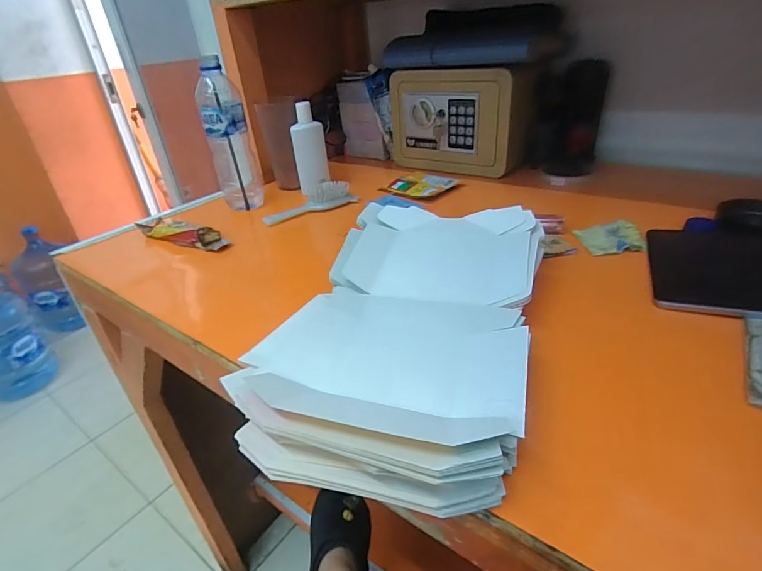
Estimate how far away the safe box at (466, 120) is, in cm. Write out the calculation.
Opposite edges: (390, 114), (534, 114)
Actual size: about 26.4 cm
Size in the image = 534 - 390 = 144 px
Focal length: about 430 px
Distance = focal length * actual size / size in the image = 430 * 26.4 / 144 = 78.8 cm
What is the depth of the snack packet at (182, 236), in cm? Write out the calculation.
Opposite edges: (135, 223), (230, 244)
Actual size: about 14.3 cm
Size in the image = sqrt((230 - 135)^2 + (244 - 223)^2) = 97 px
Distance = focal length * actual size / size in the image = 430 * 14.3 / 97 = 63.4 cm
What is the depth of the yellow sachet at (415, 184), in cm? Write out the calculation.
Opposite edges: (381, 188), (459, 182)
Actual size: about 13.3 cm
Size in the image = sqrt((459 - 381)^2 + (188 - 182)^2) = 78 px
Distance = focal length * actual size / size in the image = 430 * 13.3 / 78 = 73.3 cm
